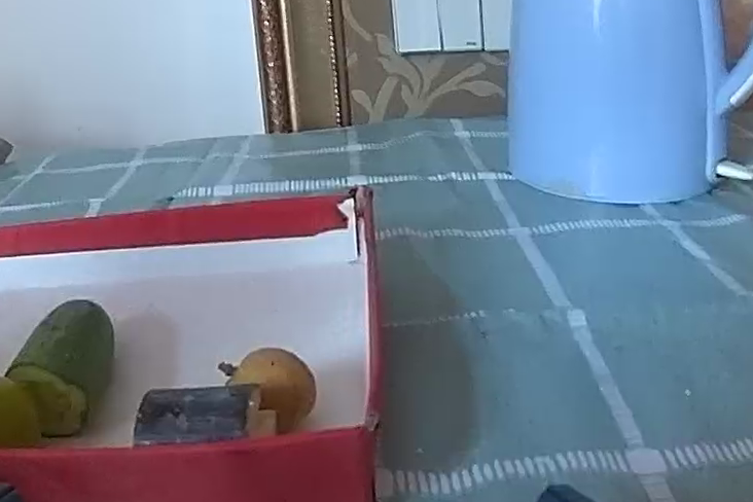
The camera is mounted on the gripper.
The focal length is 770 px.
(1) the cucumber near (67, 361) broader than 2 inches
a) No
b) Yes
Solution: a
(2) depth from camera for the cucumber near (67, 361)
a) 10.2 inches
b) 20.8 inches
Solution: a
